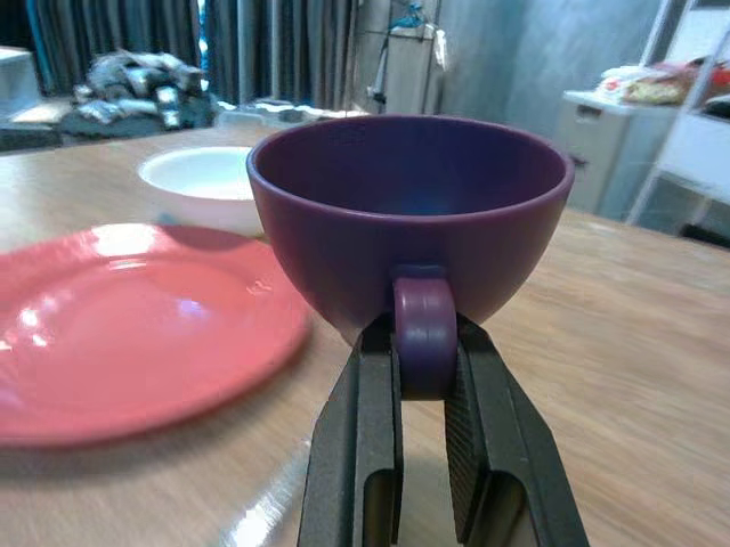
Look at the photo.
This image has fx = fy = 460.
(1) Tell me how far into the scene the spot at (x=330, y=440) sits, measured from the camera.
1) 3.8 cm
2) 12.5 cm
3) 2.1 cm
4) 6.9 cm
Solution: 4
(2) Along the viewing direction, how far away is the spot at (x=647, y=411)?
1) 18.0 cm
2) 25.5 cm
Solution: 2
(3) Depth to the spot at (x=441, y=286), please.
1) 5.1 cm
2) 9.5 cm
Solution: 2
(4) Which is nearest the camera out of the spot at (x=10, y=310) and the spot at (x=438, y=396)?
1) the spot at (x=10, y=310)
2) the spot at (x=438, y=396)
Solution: 2
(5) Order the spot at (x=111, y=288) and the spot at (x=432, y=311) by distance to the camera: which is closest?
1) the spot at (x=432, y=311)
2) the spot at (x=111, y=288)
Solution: 1
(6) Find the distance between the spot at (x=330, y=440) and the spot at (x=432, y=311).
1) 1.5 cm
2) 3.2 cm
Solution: 2
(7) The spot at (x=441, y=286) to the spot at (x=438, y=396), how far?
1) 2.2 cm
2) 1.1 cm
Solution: 1
